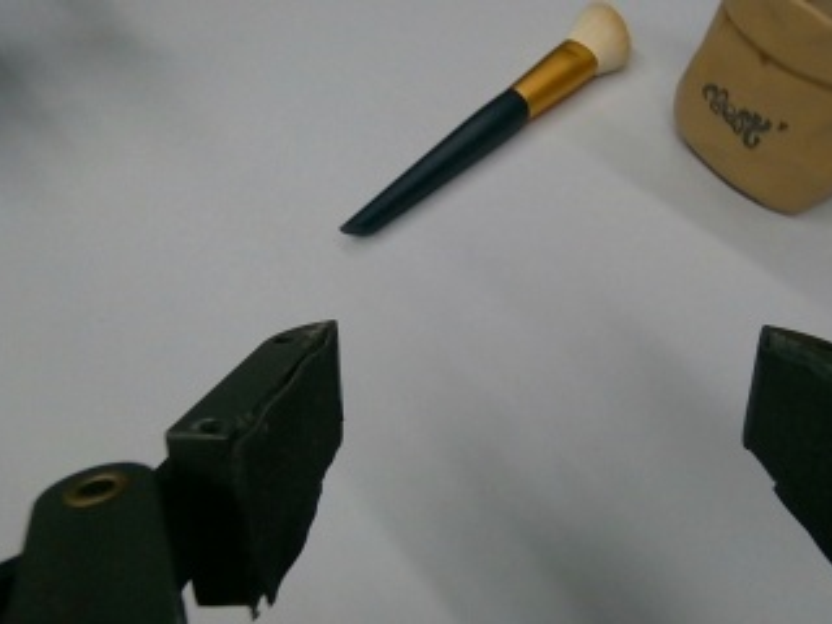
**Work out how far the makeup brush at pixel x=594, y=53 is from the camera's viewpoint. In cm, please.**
26.5 centimetres.

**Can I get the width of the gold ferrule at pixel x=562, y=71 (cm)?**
1.9 centimetres.

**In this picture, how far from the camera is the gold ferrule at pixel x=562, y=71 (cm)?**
26.0 centimetres.

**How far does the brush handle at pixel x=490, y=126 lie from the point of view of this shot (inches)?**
9.6 inches.

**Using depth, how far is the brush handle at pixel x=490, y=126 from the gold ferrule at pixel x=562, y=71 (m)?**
0.047 metres.

